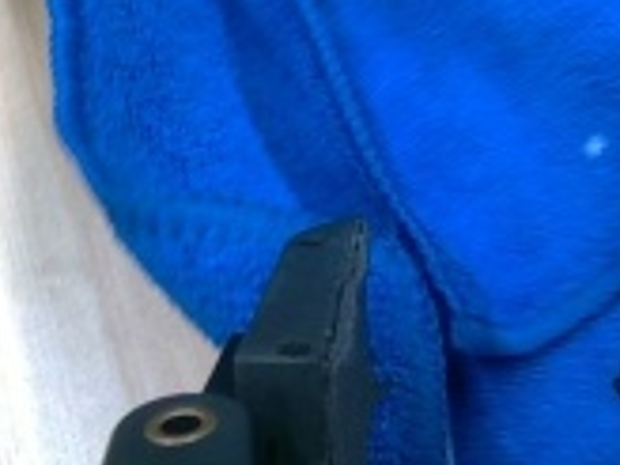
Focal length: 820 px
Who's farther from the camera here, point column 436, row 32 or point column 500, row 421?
Point column 436, row 32.
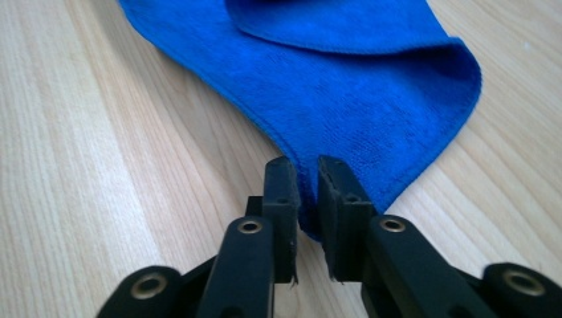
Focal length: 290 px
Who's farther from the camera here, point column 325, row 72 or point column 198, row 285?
Point column 325, row 72.
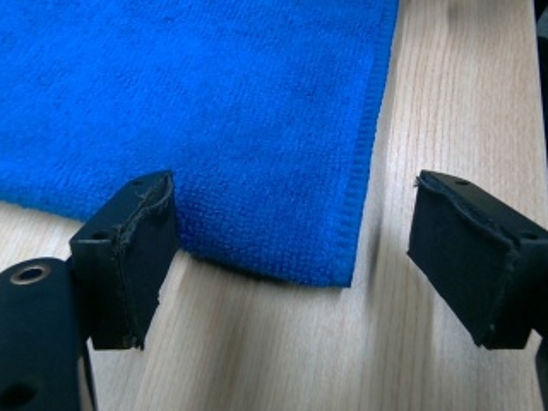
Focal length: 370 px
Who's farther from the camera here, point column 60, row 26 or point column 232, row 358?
Point column 60, row 26.
